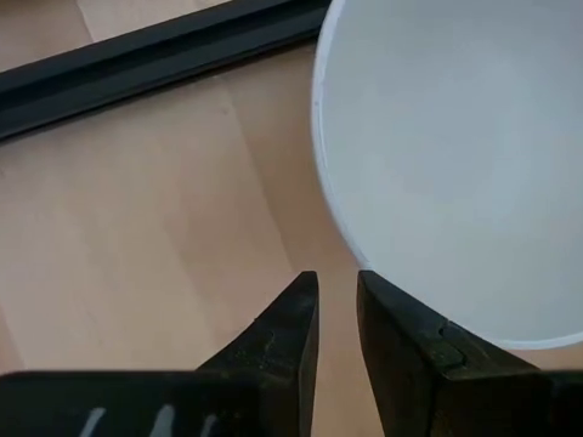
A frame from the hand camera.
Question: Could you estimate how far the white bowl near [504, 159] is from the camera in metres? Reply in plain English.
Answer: The camera is 0.179 meters from the white bowl near [504, 159].

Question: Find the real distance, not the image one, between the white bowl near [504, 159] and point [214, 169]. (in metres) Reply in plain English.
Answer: Looks like 0.134 meters.

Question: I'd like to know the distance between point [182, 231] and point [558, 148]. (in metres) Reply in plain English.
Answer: ~0.171 meters

